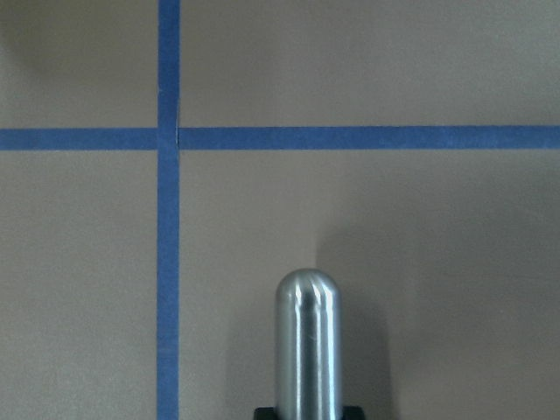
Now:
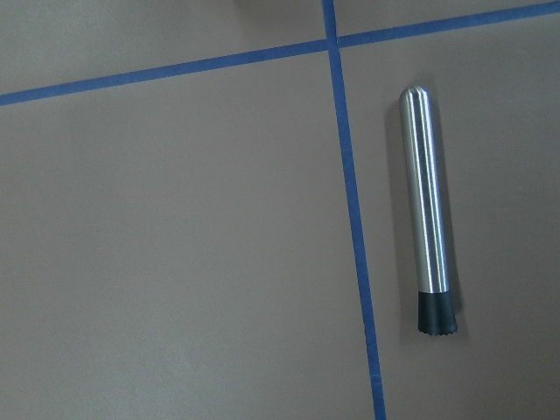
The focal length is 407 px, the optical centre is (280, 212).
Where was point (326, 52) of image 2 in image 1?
[154, 154]
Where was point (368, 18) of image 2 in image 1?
[243, 102]
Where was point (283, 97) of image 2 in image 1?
[62, 226]
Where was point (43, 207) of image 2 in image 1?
out of view
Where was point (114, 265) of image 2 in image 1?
out of view
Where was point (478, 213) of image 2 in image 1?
out of view
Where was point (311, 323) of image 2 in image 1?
out of view
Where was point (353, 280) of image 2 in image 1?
out of view
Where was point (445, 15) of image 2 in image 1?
[393, 119]
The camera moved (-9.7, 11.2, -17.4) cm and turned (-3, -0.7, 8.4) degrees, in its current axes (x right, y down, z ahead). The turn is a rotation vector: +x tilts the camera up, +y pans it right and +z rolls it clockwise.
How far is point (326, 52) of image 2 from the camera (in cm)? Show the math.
Same point in image 1: (154, 154)
Lens distortion: small
Corrected for the turn = (154, 154) rotated by (3, 0.7, -8.4) degrees = (150, 151)
Parallax in x = 150 - 326 = -176 px
Pixels from centre = 150 - 280 = -130 px
Depth = (focal length * move right - pixels from centre * move ahead) / parallax = (407 * (-9.7) - (-130) * (-17.4)) / (-176) = (-3947.9 - 2262) / (-176) = -6209.9 / (-176) = 35.3 cm
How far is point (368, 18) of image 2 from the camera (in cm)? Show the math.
Same point in image 1: (243, 102)
Lens distortion: small
Corrected for the turn = (243, 102) rotated by (3, 0.7, -8.4) degrees = (230, 85)
Parallax in x = 230 - 368 = -138 px
Pixels from centre = 230 - 280 = -50 px
Depth = (focal length * move right - pixels from centre * move ahead) / parallax = (407 * (-9.7) - (-50) * (-17.4)) / (-138) = (-3947.9 - 870) / (-138) = -4817.9 / (-138) = 34.9 cm
